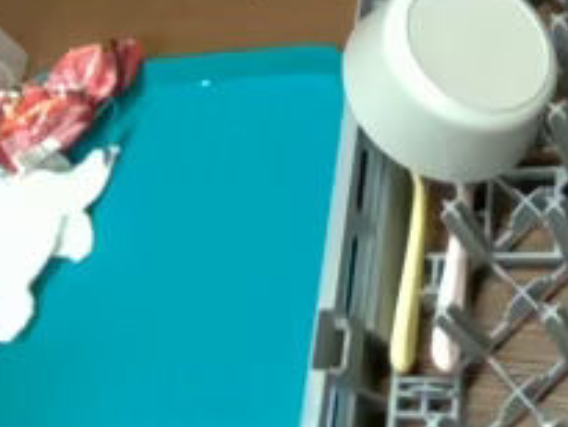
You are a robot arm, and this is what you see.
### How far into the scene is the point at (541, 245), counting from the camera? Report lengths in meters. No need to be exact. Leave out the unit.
0.49

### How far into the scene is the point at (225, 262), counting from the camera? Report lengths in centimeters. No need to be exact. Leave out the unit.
59

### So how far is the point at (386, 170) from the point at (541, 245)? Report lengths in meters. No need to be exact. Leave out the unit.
0.10

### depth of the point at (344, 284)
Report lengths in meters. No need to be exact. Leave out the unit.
0.45

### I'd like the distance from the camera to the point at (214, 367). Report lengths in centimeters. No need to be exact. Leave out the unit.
57

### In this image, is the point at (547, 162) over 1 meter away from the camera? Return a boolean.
False

